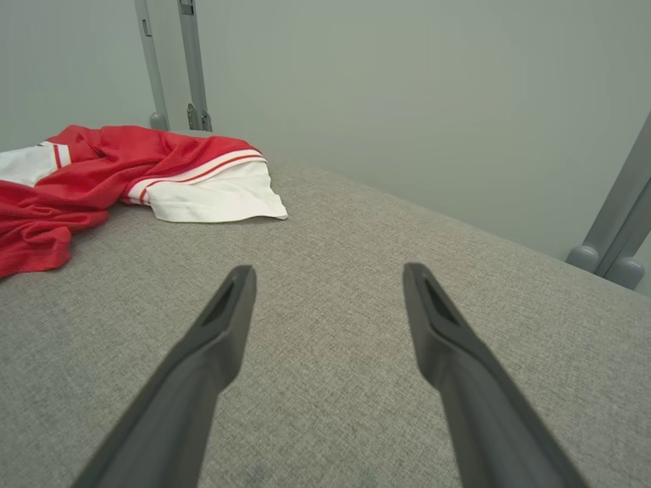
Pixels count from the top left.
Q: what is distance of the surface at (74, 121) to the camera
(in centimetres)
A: 79.3 centimetres
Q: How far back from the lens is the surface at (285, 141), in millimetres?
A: 852 millimetres
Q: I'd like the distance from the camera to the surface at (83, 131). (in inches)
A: 14.5 inches
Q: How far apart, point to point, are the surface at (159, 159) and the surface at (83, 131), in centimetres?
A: 10.7 centimetres
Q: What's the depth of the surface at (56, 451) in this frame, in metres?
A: 0.159 metres
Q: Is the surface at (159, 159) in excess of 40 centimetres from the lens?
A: no
